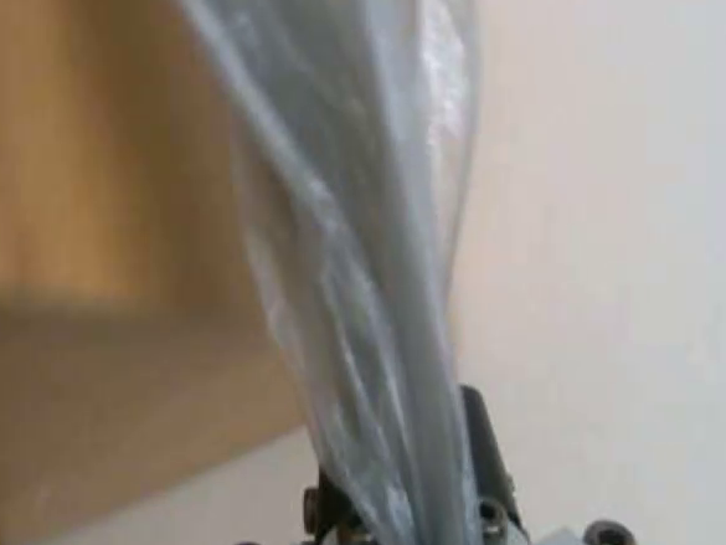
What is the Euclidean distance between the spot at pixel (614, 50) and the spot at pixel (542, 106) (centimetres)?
4.4 cm.
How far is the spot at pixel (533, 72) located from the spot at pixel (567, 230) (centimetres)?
7.4 cm.
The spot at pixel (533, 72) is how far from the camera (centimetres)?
36.4 cm.
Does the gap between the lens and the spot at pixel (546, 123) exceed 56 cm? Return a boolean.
False
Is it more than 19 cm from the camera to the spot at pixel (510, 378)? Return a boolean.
True
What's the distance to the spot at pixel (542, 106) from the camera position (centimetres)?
36.0 cm.
